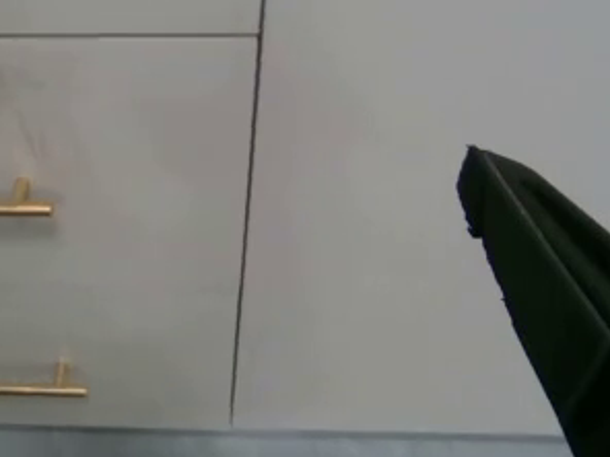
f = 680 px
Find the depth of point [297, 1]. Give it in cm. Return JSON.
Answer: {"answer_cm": 36.8}
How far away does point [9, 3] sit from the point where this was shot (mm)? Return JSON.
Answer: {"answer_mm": 342}
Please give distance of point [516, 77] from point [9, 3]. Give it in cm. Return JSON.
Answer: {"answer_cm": 29.6}
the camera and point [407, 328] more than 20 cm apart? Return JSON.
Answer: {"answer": true}
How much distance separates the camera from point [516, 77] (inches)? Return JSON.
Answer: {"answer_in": 16.7}
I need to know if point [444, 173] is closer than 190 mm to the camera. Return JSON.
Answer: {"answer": false}
